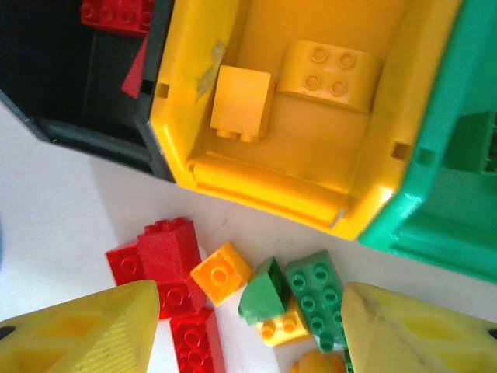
Determine the axial distance between the fingertips and the green bin at (443, 195). (in cm) A rough figure will do. 10
How far forward must the end effector still travel before its fingertips come level with the black bin at (71, 93) (cm)? A rough figure will do. 17
lateral delta fingertips to the green bin at (443, 195)
(in cm) A rough figure will do. right: 12
what sideways move puts the gripper in line with the black bin at (71, 93) (cm)? A rough figure will do. left: 14
How far above or below the gripper's pointing line does the black bin at (71, 93) sit in the in-hand camera (cm)? A rough figure will do. up: 3
From the wrist camera view, how far is the yellow bin at (256, 183) from the fingertips (cm)? A rough figure will do. 9
